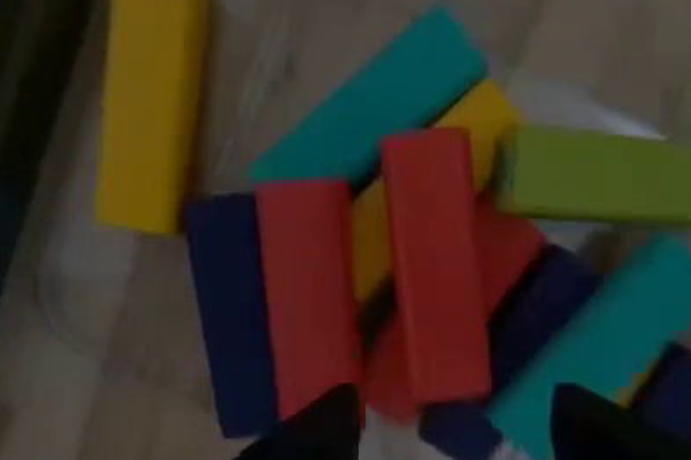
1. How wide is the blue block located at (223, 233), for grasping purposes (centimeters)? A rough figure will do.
2 cm
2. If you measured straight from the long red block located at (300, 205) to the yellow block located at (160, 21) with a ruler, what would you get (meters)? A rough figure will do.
0.07 m
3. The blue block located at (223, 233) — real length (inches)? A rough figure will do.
3 in
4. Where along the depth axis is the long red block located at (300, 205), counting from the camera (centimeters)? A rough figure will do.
15 cm
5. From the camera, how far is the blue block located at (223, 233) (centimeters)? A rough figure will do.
16 cm
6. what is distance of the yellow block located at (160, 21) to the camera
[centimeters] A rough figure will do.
16 cm
